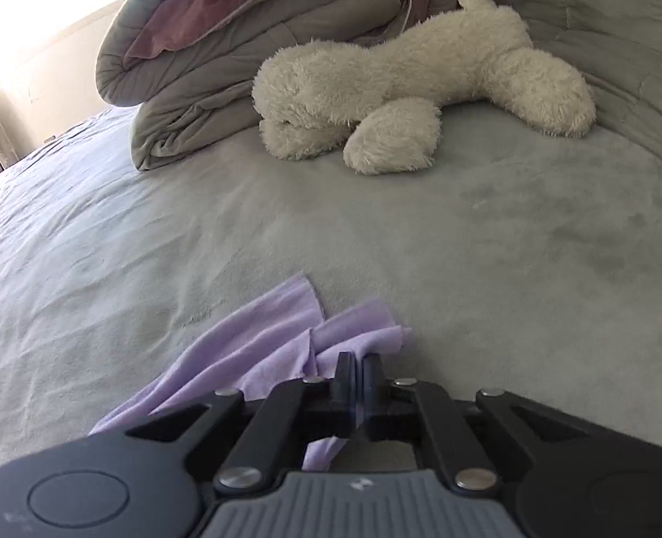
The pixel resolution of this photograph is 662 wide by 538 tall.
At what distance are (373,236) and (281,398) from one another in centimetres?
18.5

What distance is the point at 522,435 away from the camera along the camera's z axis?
63 millimetres

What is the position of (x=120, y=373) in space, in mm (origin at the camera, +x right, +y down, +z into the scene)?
(-140, 68, 234)

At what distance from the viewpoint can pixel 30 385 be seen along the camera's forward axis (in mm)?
244

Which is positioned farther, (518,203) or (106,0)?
(106,0)

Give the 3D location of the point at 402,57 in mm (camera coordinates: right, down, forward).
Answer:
(62, -191, 324)

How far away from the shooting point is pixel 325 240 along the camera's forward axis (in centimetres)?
27.1

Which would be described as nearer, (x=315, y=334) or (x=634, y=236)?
(x=315, y=334)

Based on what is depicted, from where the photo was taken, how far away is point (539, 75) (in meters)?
0.281

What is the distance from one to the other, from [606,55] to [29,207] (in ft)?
2.931

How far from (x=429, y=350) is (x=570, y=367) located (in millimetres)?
70

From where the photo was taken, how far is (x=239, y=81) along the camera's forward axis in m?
0.475

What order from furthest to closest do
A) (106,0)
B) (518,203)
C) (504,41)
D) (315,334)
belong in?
(106,0) → (504,41) → (518,203) → (315,334)

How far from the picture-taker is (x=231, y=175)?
1.276 feet

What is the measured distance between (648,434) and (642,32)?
1.178 ft

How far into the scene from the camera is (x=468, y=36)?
0.305 m

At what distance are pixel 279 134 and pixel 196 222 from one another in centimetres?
11.8

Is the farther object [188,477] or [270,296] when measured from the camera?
[270,296]

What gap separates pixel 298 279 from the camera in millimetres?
244

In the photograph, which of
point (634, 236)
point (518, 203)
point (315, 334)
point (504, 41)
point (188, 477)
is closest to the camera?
point (188, 477)

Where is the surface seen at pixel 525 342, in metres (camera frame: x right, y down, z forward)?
(0.094, 0.036, 0.177)

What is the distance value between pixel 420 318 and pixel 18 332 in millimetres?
366

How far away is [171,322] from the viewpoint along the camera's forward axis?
10.07 inches
